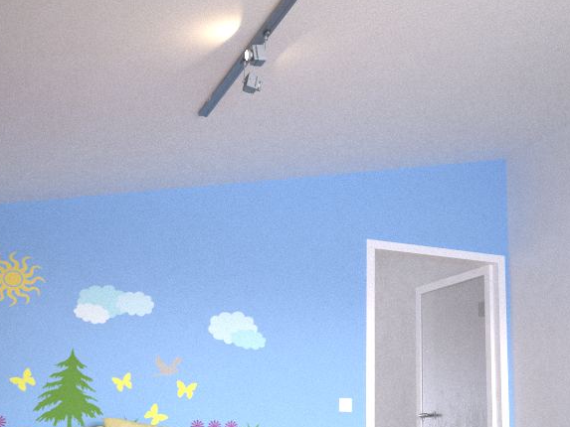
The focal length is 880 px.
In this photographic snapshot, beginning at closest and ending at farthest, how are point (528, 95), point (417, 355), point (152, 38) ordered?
1. point (152, 38)
2. point (528, 95)
3. point (417, 355)

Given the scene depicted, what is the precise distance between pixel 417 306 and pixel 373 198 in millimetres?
1363

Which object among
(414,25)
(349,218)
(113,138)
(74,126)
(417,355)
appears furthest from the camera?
(417,355)

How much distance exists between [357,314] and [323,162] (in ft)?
3.13

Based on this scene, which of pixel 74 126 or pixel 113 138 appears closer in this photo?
pixel 74 126

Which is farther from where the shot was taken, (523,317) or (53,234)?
(523,317)

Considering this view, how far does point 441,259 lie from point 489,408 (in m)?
1.04

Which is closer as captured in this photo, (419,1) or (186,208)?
(419,1)

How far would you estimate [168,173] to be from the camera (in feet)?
15.8

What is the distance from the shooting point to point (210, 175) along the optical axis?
16.5 ft

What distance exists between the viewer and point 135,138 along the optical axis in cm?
415

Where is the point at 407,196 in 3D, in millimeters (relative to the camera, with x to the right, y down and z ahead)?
(794, -114, 5702)

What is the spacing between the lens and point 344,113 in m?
4.35

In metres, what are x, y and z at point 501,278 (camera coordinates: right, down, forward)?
(1.45, 0.43, 5.79)

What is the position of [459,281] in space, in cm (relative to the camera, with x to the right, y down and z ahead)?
(123, 48, 616)

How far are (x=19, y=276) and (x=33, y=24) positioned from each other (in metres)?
2.17

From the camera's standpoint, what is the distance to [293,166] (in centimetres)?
518

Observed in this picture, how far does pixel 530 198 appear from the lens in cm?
572

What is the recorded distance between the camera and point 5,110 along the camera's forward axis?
11.6 ft

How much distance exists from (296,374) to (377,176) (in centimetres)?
140

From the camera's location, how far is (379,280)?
7.72 metres

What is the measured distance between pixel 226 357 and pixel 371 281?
1.05 meters

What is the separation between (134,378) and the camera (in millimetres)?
4807
